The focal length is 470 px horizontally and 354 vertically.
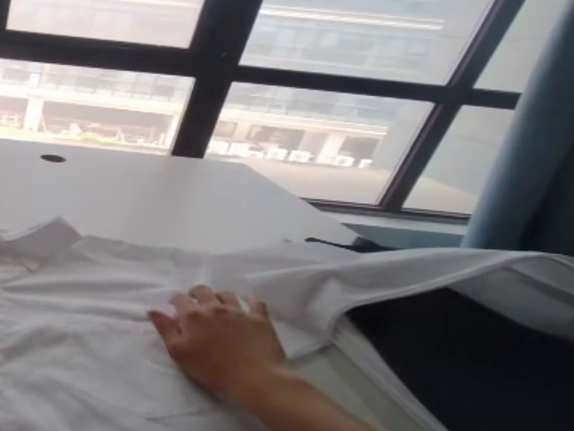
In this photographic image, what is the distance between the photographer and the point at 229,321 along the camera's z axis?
49.5 centimetres

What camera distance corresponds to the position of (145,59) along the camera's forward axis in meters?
1.49

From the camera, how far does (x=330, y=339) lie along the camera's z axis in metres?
0.63

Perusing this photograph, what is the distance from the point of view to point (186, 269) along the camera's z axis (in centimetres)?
64.3

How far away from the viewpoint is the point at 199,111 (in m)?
1.75

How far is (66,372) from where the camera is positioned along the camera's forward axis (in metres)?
0.41

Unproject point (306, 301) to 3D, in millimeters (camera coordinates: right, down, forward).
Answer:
(15, 123, 651)

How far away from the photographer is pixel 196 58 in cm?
157.7

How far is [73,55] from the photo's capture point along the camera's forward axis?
1344 mm

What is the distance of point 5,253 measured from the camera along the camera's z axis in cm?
53.7
